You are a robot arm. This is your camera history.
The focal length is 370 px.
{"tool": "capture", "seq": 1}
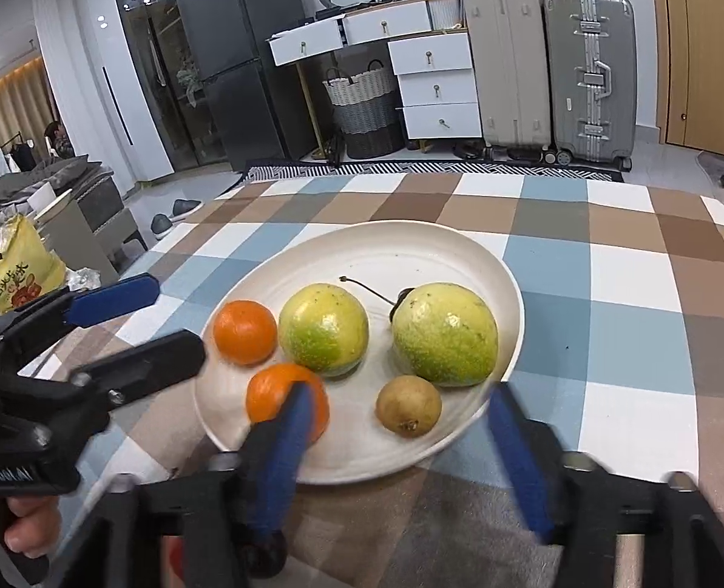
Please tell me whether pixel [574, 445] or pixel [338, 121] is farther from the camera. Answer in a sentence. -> Given pixel [574, 445] and pixel [338, 121], the farther one from the lens is pixel [338, 121].
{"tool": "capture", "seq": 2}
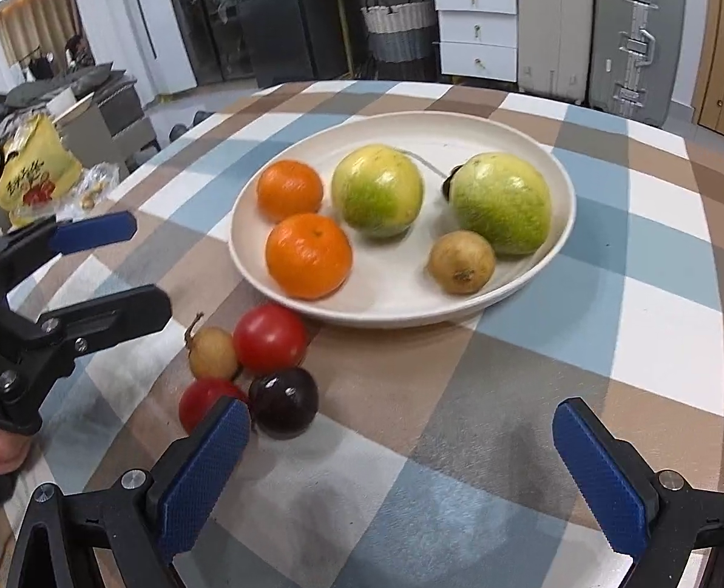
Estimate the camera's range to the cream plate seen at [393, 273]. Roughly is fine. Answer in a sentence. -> The cream plate seen at [393, 273] sits 0.2 metres from the camera.
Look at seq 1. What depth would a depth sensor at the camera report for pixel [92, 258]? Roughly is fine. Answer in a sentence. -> The range from the camera to pixel [92, 258] is 1.1 metres.
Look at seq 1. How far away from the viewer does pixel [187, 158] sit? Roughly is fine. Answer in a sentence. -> Pixel [187, 158] is at a depth of 2.6 metres.
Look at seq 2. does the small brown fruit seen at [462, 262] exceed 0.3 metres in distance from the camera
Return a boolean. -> false
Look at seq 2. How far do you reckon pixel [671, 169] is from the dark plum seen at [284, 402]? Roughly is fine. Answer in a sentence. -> A string stretched from pixel [671, 169] to the dark plum seen at [284, 402] would measure 0.3 metres.
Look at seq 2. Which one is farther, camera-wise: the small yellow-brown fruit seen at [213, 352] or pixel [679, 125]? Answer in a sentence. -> Depth comparison of the small yellow-brown fruit seen at [213, 352] and pixel [679, 125]: the farther is pixel [679, 125].
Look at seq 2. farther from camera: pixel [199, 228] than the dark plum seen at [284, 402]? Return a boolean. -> true
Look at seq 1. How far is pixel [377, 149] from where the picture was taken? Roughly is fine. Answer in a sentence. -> The range from the camera to pixel [377, 149] is 1.7 metres.
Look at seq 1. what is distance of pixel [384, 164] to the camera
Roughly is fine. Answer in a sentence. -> Seen from the camera, pixel [384, 164] lies at a depth of 1.7 metres.
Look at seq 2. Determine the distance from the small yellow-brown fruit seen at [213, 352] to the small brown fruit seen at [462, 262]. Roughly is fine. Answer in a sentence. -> The distance of the small yellow-brown fruit seen at [213, 352] from the small brown fruit seen at [462, 262] is about 0.1 metres.
